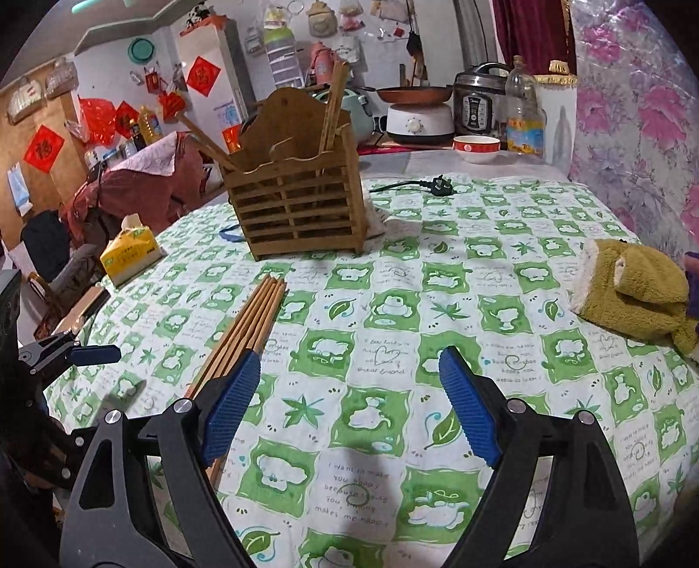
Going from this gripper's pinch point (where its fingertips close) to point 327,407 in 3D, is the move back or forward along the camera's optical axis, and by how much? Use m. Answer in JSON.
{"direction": "forward", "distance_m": 0.027}

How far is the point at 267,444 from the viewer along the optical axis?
5.48 inches

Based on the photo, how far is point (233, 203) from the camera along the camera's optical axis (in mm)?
285

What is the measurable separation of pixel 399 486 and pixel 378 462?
0.02 metres

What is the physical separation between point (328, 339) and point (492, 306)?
135 mm

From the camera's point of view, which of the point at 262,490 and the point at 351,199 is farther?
the point at 351,199

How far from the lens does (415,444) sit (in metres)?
0.13

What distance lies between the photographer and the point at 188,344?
22.2cm

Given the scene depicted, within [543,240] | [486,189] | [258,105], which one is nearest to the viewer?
[543,240]

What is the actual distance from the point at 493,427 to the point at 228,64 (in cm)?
273.0

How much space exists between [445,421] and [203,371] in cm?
18.3

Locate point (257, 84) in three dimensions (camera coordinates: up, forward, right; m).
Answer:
(1.880, 1.972, -0.891)

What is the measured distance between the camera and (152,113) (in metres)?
1.22

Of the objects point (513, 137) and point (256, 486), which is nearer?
point (256, 486)

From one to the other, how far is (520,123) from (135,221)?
2.894 ft

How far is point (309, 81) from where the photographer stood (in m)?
1.70

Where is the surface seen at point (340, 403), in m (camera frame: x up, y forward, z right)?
(-0.078, 0.157, -0.006)

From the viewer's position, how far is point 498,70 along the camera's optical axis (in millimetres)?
590

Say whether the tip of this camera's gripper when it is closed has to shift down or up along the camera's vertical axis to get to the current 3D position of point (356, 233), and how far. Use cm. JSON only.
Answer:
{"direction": "up", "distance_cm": 8.7}

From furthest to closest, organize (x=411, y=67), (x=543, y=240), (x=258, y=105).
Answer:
(x=258, y=105)
(x=411, y=67)
(x=543, y=240)

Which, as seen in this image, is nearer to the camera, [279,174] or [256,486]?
[256,486]

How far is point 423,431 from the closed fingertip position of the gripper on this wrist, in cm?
6.4

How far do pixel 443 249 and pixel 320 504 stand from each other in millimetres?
252

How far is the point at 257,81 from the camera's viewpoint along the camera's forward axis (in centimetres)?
195.1

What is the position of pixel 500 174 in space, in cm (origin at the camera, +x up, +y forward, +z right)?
(21.8, 46.5, 31.2)

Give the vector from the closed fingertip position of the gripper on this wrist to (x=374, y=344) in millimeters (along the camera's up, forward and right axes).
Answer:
(-10, 62, 16)

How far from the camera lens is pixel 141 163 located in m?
1.18
